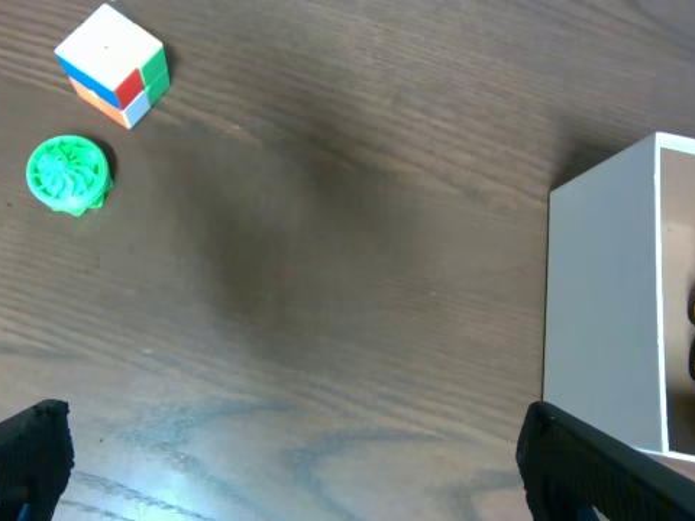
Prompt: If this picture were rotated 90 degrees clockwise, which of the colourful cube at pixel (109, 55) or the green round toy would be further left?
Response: the green round toy

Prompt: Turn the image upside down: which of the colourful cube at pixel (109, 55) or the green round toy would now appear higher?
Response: the green round toy

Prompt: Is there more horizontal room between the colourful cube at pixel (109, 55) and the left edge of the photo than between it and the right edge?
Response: no

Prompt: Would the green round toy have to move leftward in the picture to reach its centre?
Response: no

